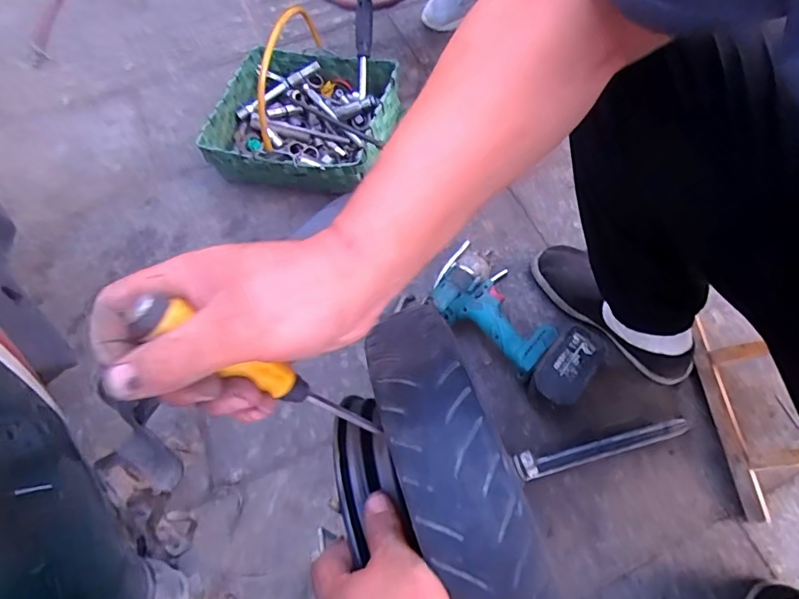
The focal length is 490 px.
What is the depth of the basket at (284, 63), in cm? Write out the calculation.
Edge pixels: (206, 121), (399, 120)
True size ≈ 36.9 cm
Apparent size = √((399 - 206)² + (121 - 120)²) = 193 px
Distance from the camera = focal length × true size / apparent size = 490 × 36.9 / 193 = 93.7 cm
